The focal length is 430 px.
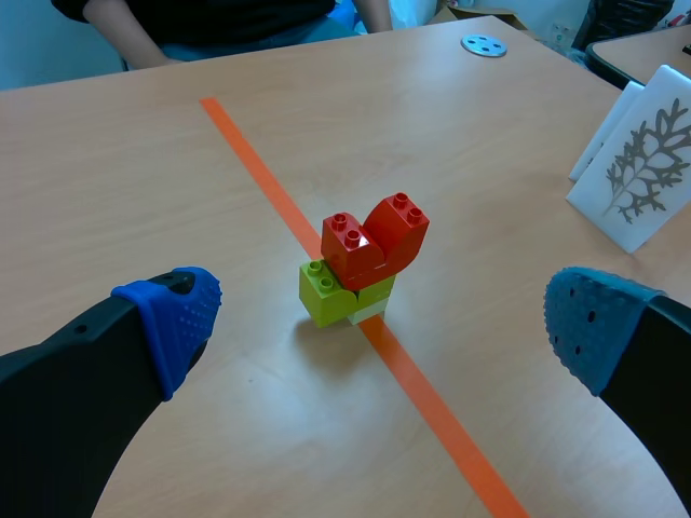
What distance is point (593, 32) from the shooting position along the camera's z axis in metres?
2.046

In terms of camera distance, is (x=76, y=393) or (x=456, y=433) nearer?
(x=76, y=393)

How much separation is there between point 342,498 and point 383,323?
13.1 cm

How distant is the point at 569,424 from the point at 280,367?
0.697ft

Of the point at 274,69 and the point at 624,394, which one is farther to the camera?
the point at 274,69

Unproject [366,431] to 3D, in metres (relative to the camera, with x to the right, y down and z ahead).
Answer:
(0.012, 0.109, 0.284)

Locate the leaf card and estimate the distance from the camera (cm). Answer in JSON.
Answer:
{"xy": [648, 162], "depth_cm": 38.3}

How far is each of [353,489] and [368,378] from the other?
0.075 m

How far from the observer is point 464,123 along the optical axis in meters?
0.545

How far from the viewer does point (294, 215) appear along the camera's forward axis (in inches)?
15.89

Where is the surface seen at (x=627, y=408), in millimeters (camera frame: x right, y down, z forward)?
(57, 29, 86)

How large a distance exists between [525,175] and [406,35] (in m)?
0.362

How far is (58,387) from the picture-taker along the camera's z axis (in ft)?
0.222

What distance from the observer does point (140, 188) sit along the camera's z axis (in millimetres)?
403

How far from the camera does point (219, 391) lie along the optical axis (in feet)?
0.952

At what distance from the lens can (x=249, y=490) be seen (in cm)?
25.4

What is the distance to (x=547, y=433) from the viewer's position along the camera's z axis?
0.975ft

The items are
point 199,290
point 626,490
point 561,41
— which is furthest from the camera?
point 561,41
